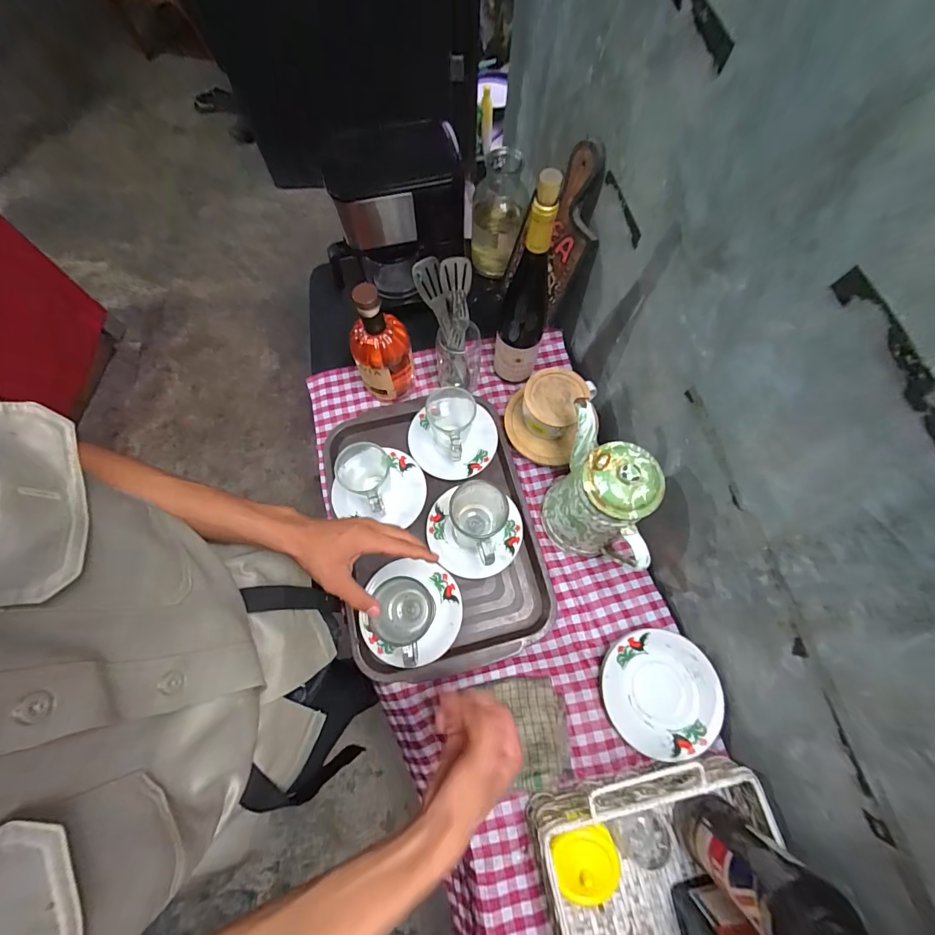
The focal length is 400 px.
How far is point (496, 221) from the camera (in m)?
0.691
